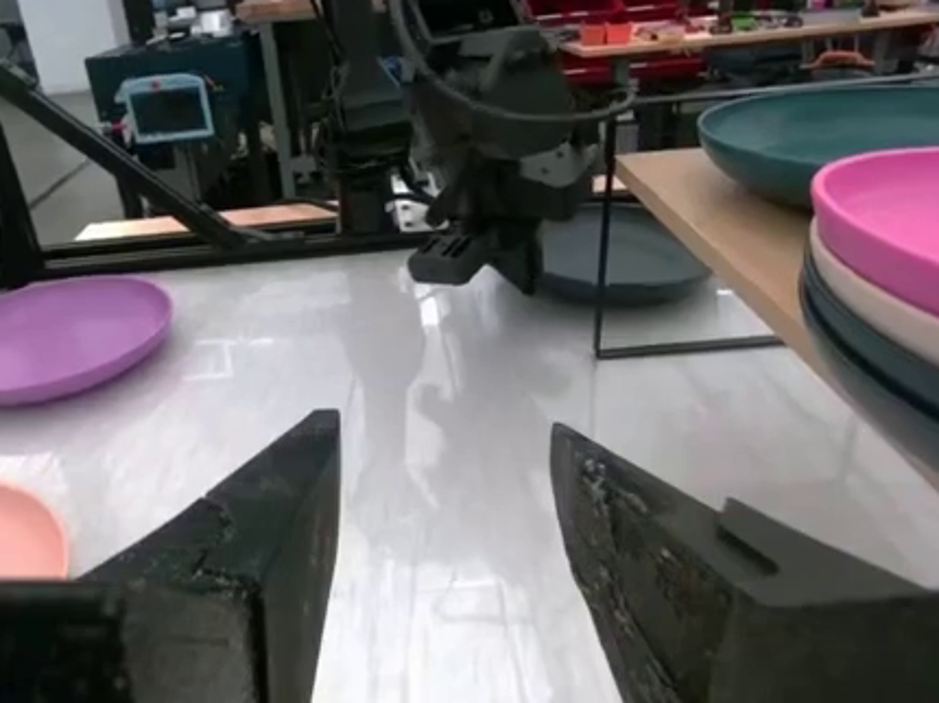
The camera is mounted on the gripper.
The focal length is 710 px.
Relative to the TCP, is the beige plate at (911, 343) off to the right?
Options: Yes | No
Yes
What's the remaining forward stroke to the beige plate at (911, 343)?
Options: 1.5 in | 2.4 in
1.5 in
